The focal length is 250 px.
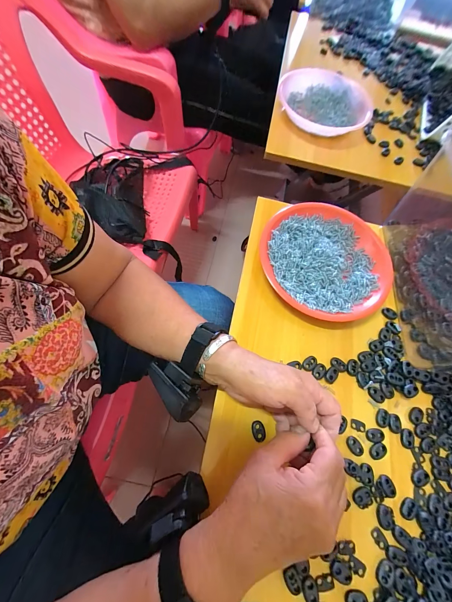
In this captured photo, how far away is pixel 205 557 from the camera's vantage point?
0.187 metres

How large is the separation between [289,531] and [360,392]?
196 millimetres

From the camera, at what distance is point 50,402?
20.3cm

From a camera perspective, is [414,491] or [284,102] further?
[284,102]

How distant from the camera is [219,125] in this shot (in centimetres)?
75.6

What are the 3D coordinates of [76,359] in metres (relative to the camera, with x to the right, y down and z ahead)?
(-0.146, 0.057, 0.241)

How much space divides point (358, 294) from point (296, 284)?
0.090 metres

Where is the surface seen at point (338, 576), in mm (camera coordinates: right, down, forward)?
(111, 272, 244)

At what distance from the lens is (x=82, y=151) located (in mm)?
641

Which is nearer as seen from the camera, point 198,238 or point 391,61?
point 391,61

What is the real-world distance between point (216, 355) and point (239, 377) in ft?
0.108

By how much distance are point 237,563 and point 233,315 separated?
24.8cm

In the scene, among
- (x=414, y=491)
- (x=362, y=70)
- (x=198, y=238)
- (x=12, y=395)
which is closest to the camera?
(x=12, y=395)

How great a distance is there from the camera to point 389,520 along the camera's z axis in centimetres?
26.7

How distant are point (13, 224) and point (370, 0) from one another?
105.6 centimetres

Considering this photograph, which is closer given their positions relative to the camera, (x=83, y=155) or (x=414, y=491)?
(x=414, y=491)

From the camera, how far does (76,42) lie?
0.514 meters

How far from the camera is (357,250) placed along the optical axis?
1.286 feet

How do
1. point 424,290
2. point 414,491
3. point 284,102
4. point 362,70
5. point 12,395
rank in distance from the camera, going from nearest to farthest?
point 12,395 < point 414,491 < point 424,290 < point 284,102 < point 362,70

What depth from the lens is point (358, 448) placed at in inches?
11.41

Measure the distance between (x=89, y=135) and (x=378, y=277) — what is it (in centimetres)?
71.3

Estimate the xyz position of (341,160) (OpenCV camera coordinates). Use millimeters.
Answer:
(227, -277, 489)

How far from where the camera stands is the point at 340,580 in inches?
9.56
